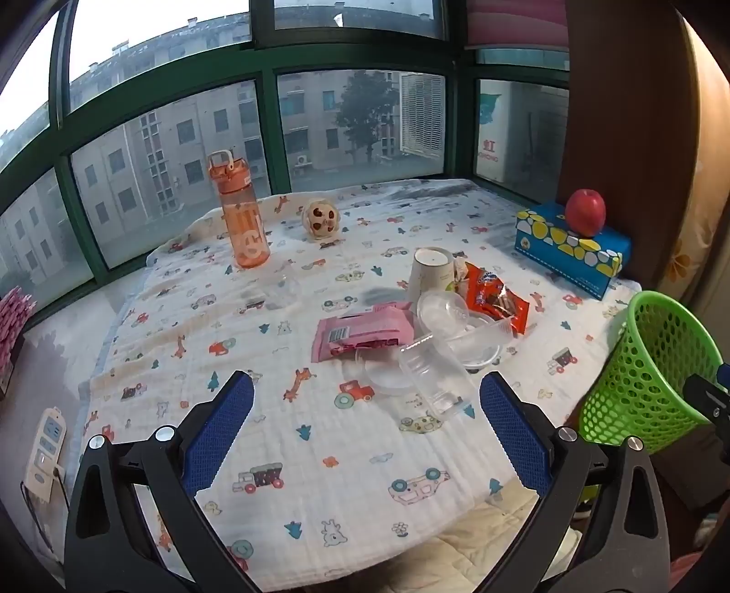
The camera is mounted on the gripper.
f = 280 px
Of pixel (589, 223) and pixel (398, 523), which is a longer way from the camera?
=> pixel (589, 223)
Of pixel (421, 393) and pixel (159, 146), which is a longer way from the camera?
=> pixel (159, 146)
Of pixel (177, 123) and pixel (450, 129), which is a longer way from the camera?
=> pixel (450, 129)
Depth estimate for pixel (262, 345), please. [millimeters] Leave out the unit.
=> 365
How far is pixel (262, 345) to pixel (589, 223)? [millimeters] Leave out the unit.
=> 557
